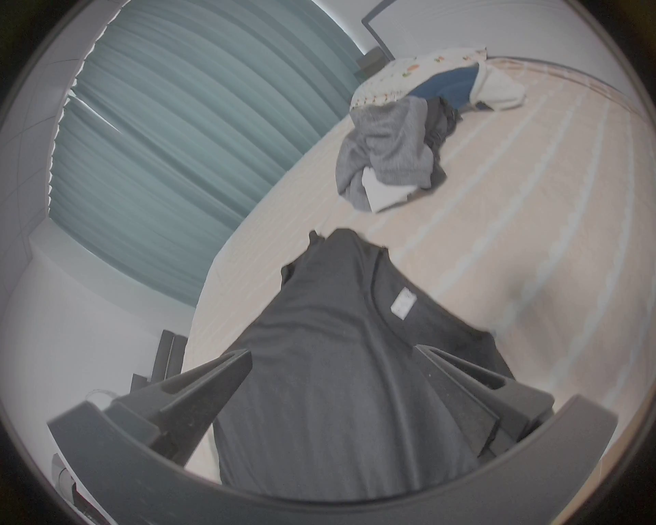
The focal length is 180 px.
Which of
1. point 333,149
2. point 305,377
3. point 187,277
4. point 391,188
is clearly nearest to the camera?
point 305,377

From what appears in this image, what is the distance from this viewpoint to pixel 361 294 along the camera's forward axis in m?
0.242

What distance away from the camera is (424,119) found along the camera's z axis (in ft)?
0.782

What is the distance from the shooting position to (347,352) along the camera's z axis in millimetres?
215

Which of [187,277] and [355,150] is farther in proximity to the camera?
[187,277]

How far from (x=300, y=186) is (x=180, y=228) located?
1479 millimetres

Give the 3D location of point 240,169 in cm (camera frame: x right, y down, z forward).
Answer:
(-70.0, -75.2, 123.0)

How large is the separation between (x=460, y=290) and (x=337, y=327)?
0.165 m

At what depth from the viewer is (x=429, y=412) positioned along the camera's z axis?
0.404 feet

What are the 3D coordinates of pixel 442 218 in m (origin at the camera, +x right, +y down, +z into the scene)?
(0.162, -0.063, 0.217)

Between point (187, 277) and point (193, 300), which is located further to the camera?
point (193, 300)

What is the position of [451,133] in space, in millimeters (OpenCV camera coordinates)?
(264, -275, 274)

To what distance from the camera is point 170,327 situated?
67.67 inches

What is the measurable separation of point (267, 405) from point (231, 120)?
159.5cm

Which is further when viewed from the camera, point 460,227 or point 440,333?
point 460,227

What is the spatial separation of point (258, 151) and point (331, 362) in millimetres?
1484

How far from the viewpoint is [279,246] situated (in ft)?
1.701

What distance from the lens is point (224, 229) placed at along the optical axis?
5.027 feet

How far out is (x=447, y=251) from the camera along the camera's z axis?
0.636ft

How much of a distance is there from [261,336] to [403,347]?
28.4 centimetres

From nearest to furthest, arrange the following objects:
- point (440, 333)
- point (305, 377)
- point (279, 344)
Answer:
point (440, 333) < point (305, 377) < point (279, 344)

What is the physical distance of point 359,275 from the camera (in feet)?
0.844

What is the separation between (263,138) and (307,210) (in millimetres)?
1079
